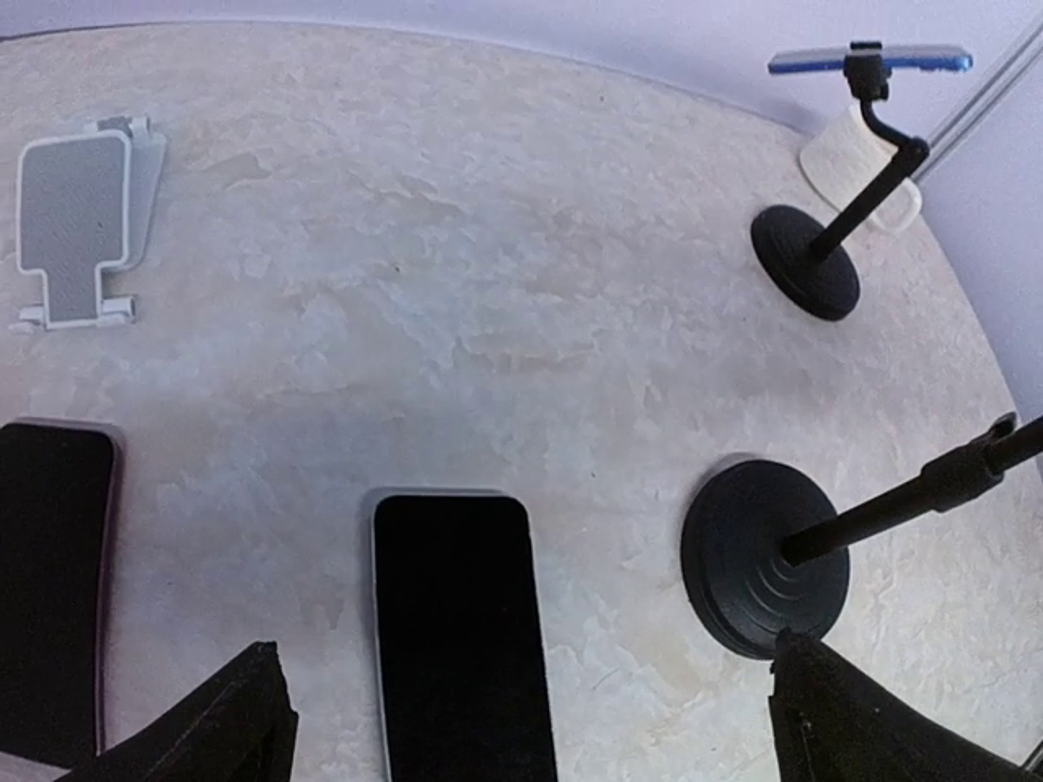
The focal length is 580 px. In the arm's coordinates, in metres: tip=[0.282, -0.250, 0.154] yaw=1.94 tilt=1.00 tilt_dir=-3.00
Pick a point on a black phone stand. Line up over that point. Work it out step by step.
Black phone stand: pixel (765, 559)
Going straight down, the gripper lands at: (415, 679)
Error right in the image ≈ 0.180 m
Error up in the image ≈ 0.054 m
Image right, in the arm's axes = (cos(yaw), sin(yaw)) = (cos(1.94), sin(1.94)) = (-0.361, 0.933)
Image up, in the arm's axes = (-sin(yaw), cos(yaw)) = (-0.933, -0.361)
Move = error right × image right + error up × image up = 0.180 × (-0.361, 0.933) + 0.054 × (-0.933, -0.361) = (-0.115, 0.148) m
New position = tip + move = (0.282, -0.250) + (-0.115, 0.148) = (0.167, -0.102) m
Distance to move = √((-0.115)² + 0.148²) = 0.187 m
Lined up before the move (within 0.02 m)? 0.187 ≥ 0.02, so no
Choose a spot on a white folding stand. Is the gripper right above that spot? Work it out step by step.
White folding stand: pixel (75, 225)
Going straight down, the gripper lands at: (415, 679)
Error right in the image ≈ -0.191 m
Error up in the image ≈ 0.176 m
Image right, in the arm's axes = (cos(yaw), sin(yaw)) = (cos(1.94), sin(1.94)) = (-0.361, 0.933)
Image up, in the arm's axes = (-sin(yaw), cos(yaw)) = (-0.933, -0.361)
Move = error right × image right + error up × image up = -0.191 × (-0.361, 0.933) + 0.176 × (-0.933, -0.361) = (-0.095, -0.242) m
New position = tip + move = (0.282, -0.250) + (-0.095, -0.242) = (0.187, -0.492) m
Distance to move = √((-0.095)² + (-0.242)²) = 0.260 m
Lined up (within 0.02 m)? 0.260 ≥ 0.02, so no
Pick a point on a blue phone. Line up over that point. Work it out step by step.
Blue phone: pixel (924, 61)
Going straight down, the gripper lands at: (415, 679)
Error right in the image ≈ 0.253 m
Error up in the image ≈ 0.305 m
Image right, in the arm's axes = (cos(yaw), sin(yaw)) = (cos(1.94), sin(1.94)) = (-0.361, 0.933)
Image up, in the arm's axes = (-sin(yaw), cos(yaw)) = (-0.933, -0.361)
Move = error right × image right + error up × image up = 0.253 × (-0.361, 0.933) + 0.305 × (-0.933, -0.361) = (-0.376, 0.126) m
New position = tip + move = (0.282, -0.250) + (-0.376, 0.126) = (-0.094, -0.124) m
Distance to move = √((-0.376)² + 0.126²) = 0.397 m
Lined up before the move (within 0.02 m)? 0.397 ≥ 0.02, so no
